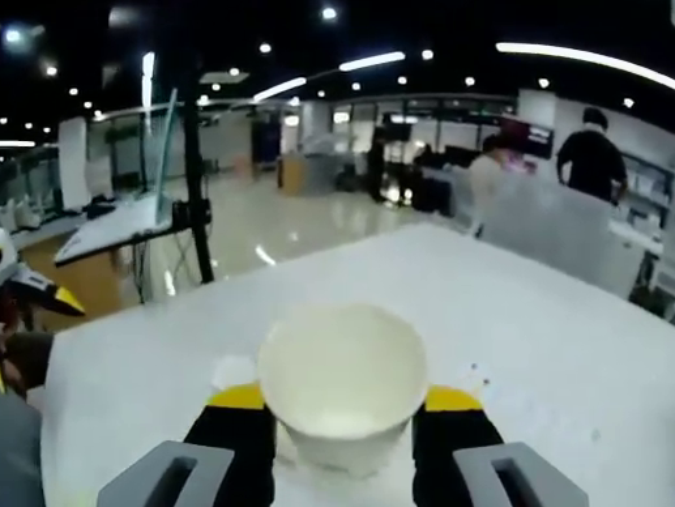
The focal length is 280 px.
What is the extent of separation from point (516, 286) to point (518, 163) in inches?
94.39

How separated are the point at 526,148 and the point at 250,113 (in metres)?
5.05

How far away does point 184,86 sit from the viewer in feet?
1.44

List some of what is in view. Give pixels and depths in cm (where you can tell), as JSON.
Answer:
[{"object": "white table", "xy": [563, 352], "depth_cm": 34.7}, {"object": "paper cup", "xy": [342, 383]}]

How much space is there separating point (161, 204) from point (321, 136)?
17.886ft

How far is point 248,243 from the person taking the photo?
10.216 ft

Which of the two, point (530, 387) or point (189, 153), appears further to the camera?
point (189, 153)

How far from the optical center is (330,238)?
3.31 m

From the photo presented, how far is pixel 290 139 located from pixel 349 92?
157.9cm

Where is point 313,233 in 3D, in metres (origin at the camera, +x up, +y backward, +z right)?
(0.253, -3.437, -0.292)

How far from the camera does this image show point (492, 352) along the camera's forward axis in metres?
0.37

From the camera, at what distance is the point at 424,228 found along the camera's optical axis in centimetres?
98.2

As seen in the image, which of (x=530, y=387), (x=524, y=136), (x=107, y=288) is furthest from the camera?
(x=524, y=136)

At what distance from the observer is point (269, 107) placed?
5043 millimetres

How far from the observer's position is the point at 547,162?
209.1cm

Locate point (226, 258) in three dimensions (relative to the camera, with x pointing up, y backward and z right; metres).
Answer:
(-0.042, -2.733, -1.159)

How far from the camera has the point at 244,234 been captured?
3376 mm

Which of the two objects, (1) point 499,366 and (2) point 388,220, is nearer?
(1) point 499,366
